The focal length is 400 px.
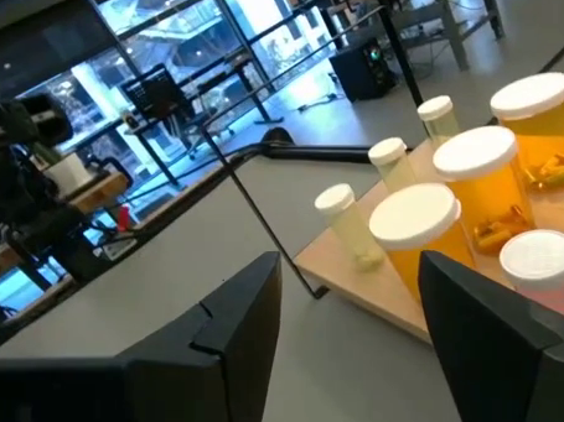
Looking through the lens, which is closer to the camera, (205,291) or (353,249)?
(353,249)

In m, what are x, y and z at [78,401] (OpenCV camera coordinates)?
(-0.018, 0.017, 0.037)

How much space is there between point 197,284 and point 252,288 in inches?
14.92

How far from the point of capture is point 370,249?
0.886 ft

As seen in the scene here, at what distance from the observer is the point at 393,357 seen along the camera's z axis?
0.815ft

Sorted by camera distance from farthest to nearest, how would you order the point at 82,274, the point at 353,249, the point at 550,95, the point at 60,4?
1. the point at 60,4
2. the point at 82,274
3. the point at 353,249
4. the point at 550,95

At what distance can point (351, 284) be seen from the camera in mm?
259

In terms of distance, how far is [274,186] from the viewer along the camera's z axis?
22.09 inches

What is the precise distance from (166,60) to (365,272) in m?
4.490

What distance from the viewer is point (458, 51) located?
3174 mm

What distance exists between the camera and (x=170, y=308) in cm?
43.1

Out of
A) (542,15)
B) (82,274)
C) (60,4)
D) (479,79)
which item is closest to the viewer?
(82,274)

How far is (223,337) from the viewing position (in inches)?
2.56

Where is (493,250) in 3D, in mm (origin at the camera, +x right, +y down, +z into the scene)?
(121, 23, 219)

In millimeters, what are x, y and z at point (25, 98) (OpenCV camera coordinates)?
(-310, -137, 517)

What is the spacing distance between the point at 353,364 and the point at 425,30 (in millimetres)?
3873

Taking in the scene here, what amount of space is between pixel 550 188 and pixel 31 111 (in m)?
0.564

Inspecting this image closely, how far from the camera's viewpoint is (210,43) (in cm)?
427.0

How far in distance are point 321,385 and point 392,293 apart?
3.14 inches

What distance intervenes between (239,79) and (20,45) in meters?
2.065

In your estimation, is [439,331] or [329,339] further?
[329,339]

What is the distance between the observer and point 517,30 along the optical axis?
2.941 m
